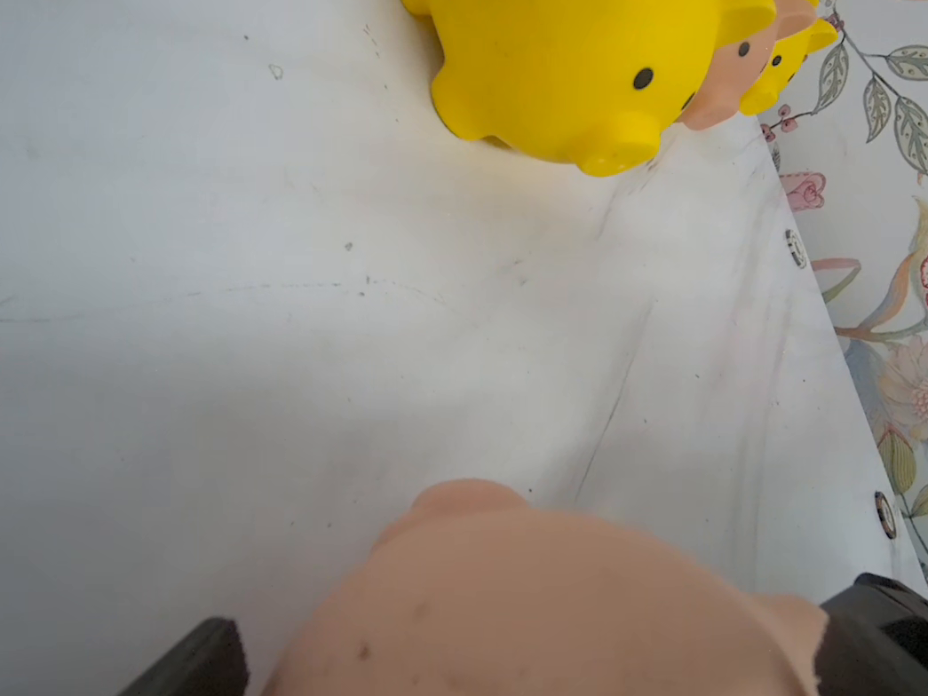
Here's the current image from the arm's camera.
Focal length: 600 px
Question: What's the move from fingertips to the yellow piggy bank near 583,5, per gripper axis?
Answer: right: 1 in / up: 3 in / forward: 5 in

